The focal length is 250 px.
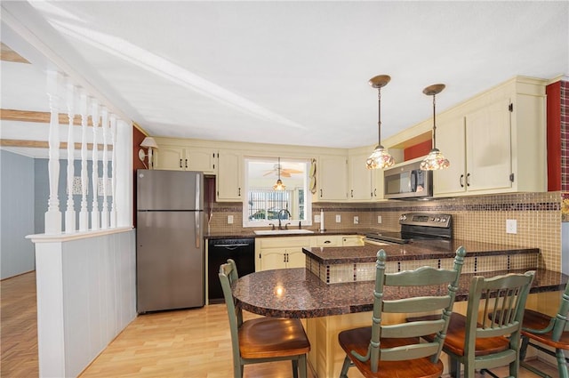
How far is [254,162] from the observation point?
4191mm

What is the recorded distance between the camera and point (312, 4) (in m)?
1.21

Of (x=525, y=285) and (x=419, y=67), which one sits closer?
(x=525, y=285)

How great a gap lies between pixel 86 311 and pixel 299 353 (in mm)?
1833

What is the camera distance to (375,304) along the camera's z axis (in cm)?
112

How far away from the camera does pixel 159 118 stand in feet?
9.39

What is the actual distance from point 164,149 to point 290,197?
4463 mm

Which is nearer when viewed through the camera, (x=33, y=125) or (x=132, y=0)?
(x=132, y=0)

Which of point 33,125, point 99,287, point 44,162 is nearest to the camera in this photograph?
point 99,287

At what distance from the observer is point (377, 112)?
2.65 metres

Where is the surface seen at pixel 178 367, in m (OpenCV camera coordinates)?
(-0.85, 1.43, 2.03)

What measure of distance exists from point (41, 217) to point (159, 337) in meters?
4.73

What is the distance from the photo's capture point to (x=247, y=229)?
13.3 feet

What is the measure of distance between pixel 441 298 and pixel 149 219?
302 cm

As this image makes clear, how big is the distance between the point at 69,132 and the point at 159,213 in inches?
52.2

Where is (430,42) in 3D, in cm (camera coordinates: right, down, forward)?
(87, -87, 149)

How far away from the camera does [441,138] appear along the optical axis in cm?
265

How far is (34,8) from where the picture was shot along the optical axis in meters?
1.26

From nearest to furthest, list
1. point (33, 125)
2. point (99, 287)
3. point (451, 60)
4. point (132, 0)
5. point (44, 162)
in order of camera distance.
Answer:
point (132, 0) < point (451, 60) < point (99, 287) < point (33, 125) < point (44, 162)

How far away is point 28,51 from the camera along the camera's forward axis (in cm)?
152

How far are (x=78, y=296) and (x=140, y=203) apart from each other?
4.17ft

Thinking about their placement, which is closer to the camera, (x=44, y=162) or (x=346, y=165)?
(x=346, y=165)

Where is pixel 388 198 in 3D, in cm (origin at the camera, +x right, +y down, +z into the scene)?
(142, 13, 346)
